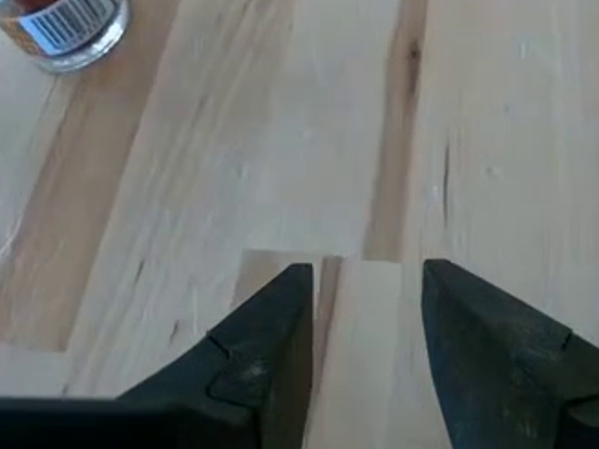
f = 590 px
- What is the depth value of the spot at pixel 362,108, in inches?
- 6.8 in
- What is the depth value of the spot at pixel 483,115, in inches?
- 6.5 in
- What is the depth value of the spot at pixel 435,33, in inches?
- 7.1 in
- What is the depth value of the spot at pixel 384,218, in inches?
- 6.3 in
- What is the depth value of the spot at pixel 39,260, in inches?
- 7.0 in
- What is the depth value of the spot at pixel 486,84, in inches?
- 6.6 in
